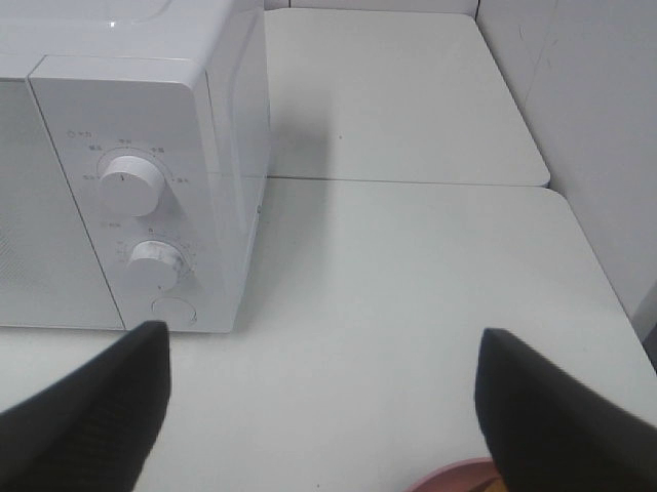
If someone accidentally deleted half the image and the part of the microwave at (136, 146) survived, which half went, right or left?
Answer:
Right.
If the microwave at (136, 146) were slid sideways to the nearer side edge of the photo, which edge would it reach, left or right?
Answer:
Left.
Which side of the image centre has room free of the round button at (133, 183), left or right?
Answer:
Right.
